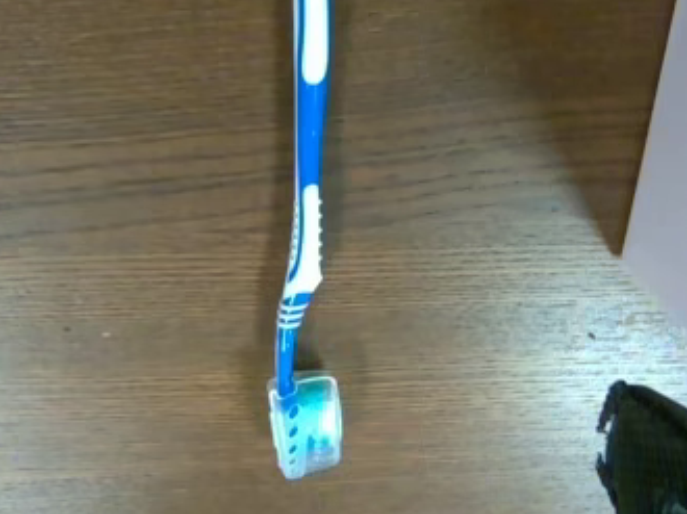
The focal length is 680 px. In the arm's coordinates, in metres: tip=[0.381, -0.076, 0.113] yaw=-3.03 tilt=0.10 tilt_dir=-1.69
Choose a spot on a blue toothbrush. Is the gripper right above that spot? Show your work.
Blue toothbrush: at (300, 394)
Where the gripper would land: (276, 157)
Offset right in the image ≈ 0.009 m
Offset up in the image ≈ -0.083 m
Image right, in the arm's axes = (cos(yaw), sin(yaw)) = (cos(-3.03), sin(-3.03)) = (-0.994, -0.111)
Image up, in the arm's axes = (-sin(yaw), cos(yaw)) = (0.111, -0.994)
Move = offset right * image right + offset up * image up = 0.009 * (-0.994, -0.111) + (-0.083) * (0.111, -0.994) = (-0.018, 0.082) m
New position = tip + move = (0.381, -0.076) + (-0.018, 0.082) = (0.363, 0.006) m
Distance to move = sqrt((-0.018)^2 + 0.082^2) = 0.084 m
Lined up (within 0.02 m)? 0.084 >= 0.02, so no
